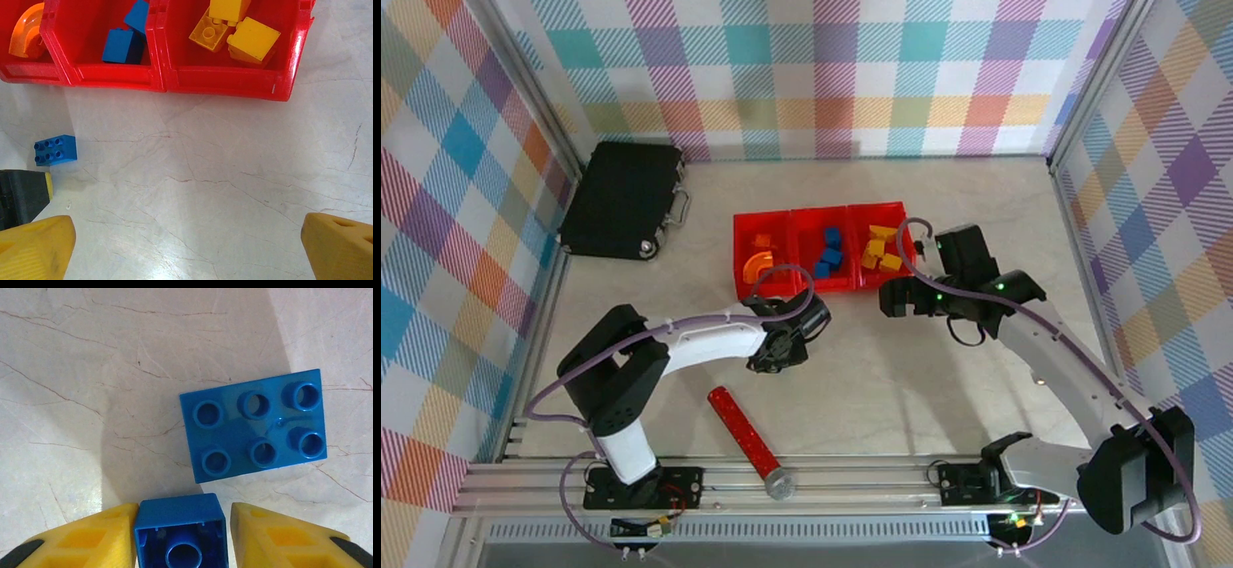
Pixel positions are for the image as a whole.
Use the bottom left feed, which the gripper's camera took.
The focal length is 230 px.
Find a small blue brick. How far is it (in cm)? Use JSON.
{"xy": [181, 523], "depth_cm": 7.6}
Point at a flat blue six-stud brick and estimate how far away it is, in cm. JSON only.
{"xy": [253, 425], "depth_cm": 7.6}
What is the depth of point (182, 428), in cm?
9.6
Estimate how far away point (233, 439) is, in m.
0.077
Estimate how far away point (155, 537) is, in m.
0.086
